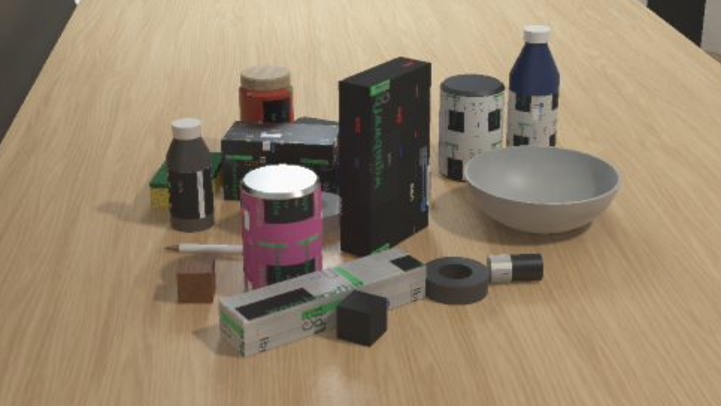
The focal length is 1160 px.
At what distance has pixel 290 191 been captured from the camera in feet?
3.398

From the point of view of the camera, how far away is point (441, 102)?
132.6 cm

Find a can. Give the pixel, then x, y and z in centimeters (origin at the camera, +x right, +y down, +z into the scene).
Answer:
(279, 224), at (-7.2, 1.9, 104.2)

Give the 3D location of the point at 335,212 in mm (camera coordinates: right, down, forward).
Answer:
(-27, 10, 1217)

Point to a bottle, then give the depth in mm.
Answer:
(190,178), 1194 mm

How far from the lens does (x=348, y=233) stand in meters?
1.161

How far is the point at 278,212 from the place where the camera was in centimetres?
103.7

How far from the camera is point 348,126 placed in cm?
111.5

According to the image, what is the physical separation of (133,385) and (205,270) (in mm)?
152

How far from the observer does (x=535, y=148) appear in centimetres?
129.8

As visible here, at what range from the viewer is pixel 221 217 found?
1254 millimetres

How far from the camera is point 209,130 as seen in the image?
4.934ft

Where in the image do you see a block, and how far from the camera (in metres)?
(361, 318), 0.996 metres

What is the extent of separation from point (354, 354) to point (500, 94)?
435 mm

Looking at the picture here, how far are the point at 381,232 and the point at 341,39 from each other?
2.630 ft

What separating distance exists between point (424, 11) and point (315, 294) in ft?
3.758

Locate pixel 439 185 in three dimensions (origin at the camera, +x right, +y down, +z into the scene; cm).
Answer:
(9.0, -2.0, 133.2)
